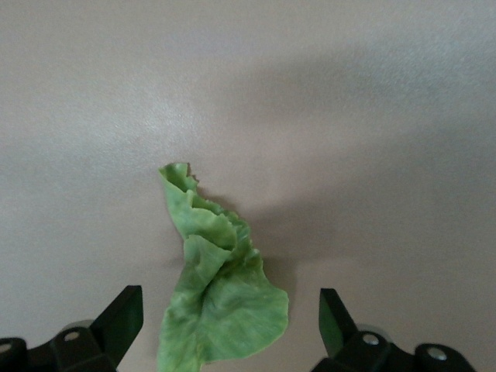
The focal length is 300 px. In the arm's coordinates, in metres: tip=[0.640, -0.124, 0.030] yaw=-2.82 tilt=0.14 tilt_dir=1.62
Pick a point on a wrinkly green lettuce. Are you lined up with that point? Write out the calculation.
Wrinkly green lettuce: at (226, 313)
Spot straight below the gripper: (233, 291)
Gap right in the image ≈ -0.006 m
Gap up in the image ≈ -0.021 m
Image right, in the arm's axes = (cos(yaw), sin(yaw)) = (cos(-2.82), sin(-2.82)) = (-0.949, -0.316)
Image up, in the arm's axes = (-sin(yaw), cos(yaw)) = (0.316, -0.949)
Move = gap right × image right + gap up × image up = -0.006 × (-0.949, -0.316) + (-0.021) × (0.316, -0.949) = (-0.001, 0.022) m
Target = tip + move = (0.640, -0.124) + (-0.001, 0.022) = (0.639, -0.102) m
Length of the move = √((-0.001)² + 0.022²) = 0.022 m
Lined up (within 0.02 m)? 0.022 ≥ 0.02, so no
